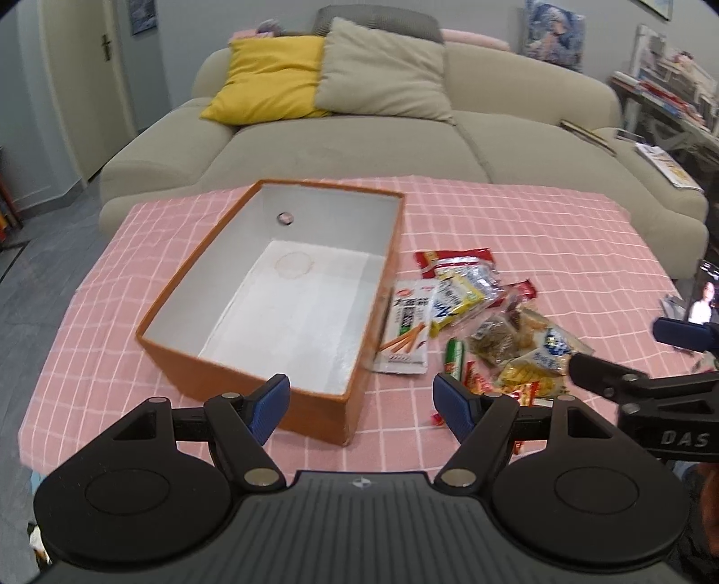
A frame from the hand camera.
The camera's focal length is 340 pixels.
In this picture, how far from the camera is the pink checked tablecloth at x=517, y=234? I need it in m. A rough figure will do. approximately 0.54 m
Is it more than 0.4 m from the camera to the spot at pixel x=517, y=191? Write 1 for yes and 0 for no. 1
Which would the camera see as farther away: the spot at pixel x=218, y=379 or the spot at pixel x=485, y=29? the spot at pixel x=485, y=29
